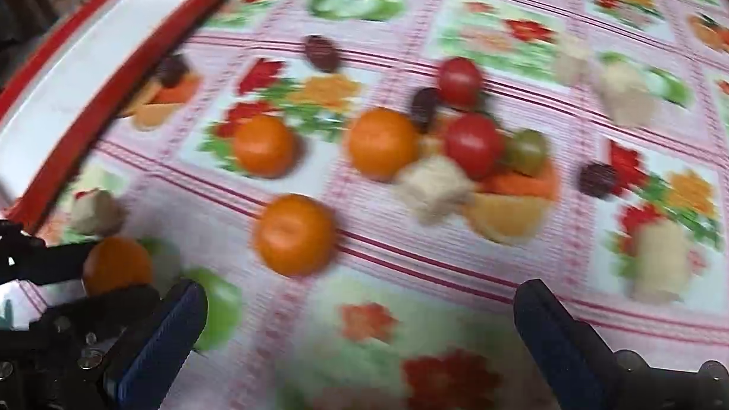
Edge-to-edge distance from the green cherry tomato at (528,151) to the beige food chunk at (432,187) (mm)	32
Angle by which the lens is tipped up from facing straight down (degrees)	28
